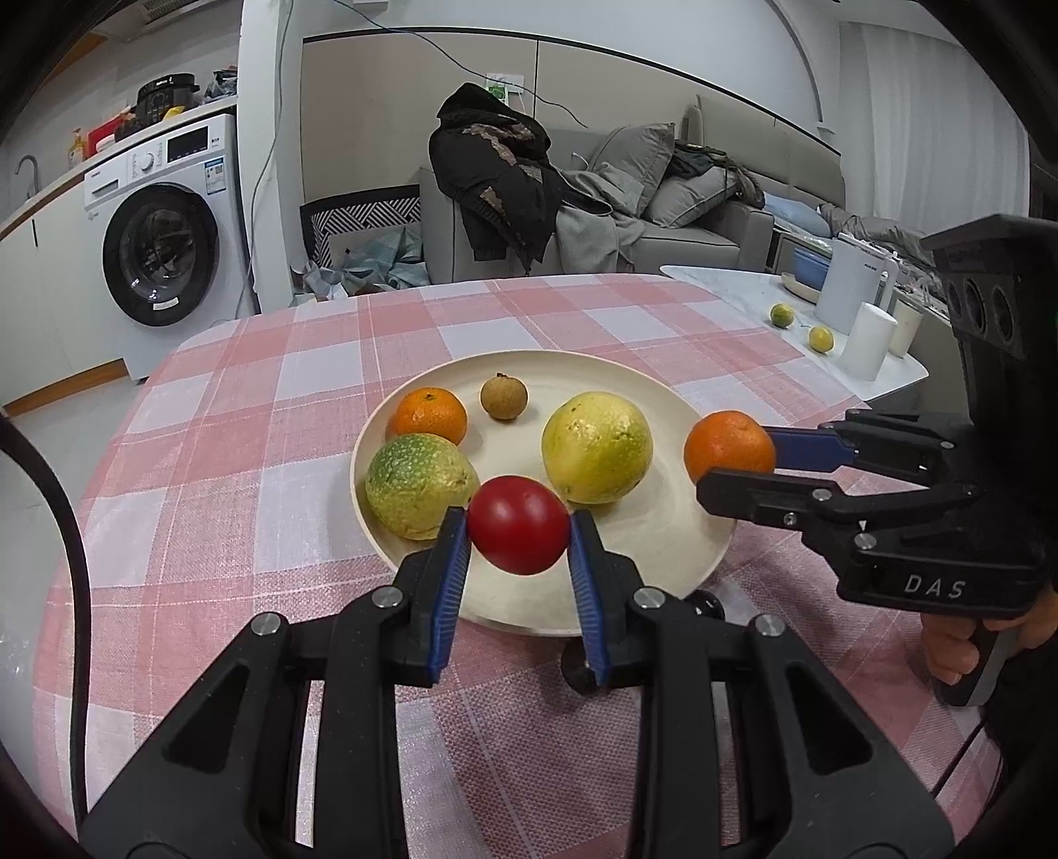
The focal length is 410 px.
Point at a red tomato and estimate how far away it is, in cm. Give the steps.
Pixel: (516, 520)
Edge pixels: (477, 490), (558, 557)
Apparent size = sqrt((558 - 477)**2 + (557 - 490)**2) = 105 px
Physical size ~ 3.1 cm
Depth = focal length * physical size / apparent size = 410 * 3.1 / 105 = 12.1 cm
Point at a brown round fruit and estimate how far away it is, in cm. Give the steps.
Pixel: (504, 398)
Edge pixels: (487, 381), (520, 414)
Apparent size = sqrt((520 - 487)**2 + (414 - 381)**2) = 47 px
Physical size ~ 2.8 cm
Depth = focal length * physical size / apparent size = 410 * 2.8 / 47 = 24.4 cm
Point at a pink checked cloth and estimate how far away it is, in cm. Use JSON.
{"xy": [218, 508], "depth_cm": 18.0}
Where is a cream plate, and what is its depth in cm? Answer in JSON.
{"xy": [659, 526], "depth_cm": 19.1}
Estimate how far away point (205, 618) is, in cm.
12.8
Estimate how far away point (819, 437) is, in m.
0.14
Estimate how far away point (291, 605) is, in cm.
14.6
